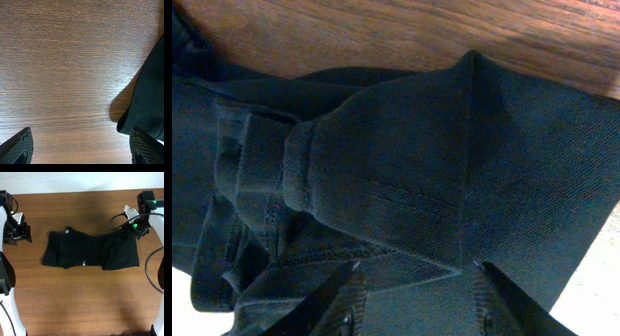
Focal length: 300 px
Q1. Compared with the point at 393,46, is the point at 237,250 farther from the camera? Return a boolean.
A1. true

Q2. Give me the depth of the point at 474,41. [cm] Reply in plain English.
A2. It's 13.3 centimeters away.

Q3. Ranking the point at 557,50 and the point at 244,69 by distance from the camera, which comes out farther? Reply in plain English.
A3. The point at 244,69 sits farther back.

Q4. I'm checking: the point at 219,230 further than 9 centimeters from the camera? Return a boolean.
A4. true

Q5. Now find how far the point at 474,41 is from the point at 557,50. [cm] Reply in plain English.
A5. Close to 3.6 centimeters.

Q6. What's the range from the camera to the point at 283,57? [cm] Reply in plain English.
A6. Depth: 16.4 centimeters.

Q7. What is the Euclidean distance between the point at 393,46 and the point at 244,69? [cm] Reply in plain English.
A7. About 8.7 centimeters.

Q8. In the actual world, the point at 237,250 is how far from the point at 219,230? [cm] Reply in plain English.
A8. Roughly 1.4 centimeters.

